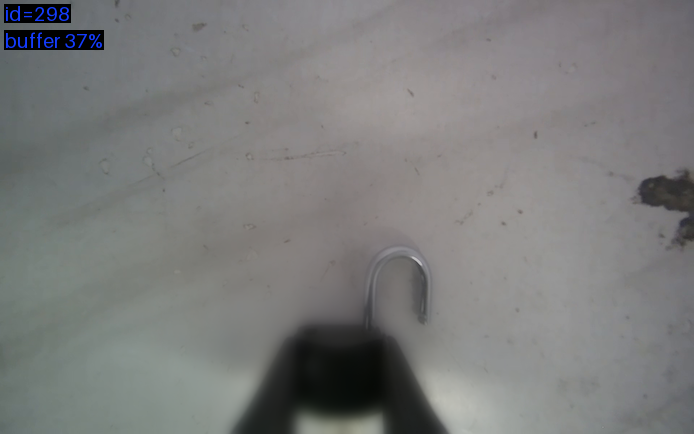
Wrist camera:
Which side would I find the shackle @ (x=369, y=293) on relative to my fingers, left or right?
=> Right
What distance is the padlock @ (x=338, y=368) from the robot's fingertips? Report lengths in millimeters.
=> About 9 mm
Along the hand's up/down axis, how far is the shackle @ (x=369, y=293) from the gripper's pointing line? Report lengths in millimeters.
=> Up 17 mm
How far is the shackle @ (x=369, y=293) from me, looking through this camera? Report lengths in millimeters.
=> About 98 mm
